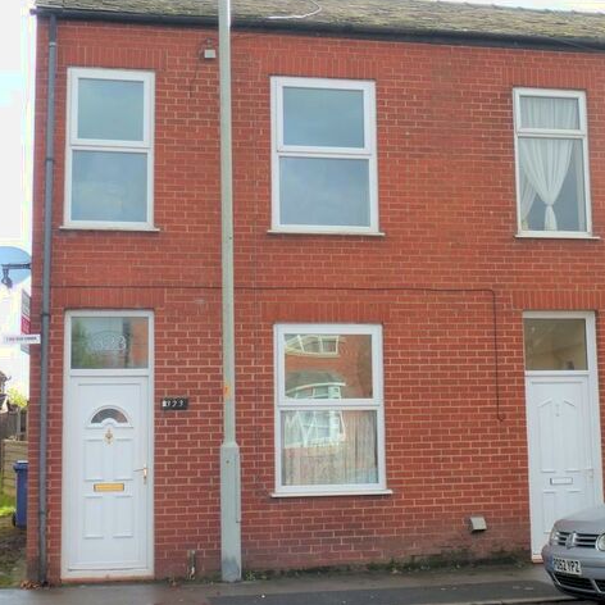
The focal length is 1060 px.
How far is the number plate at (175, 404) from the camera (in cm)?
1085.6
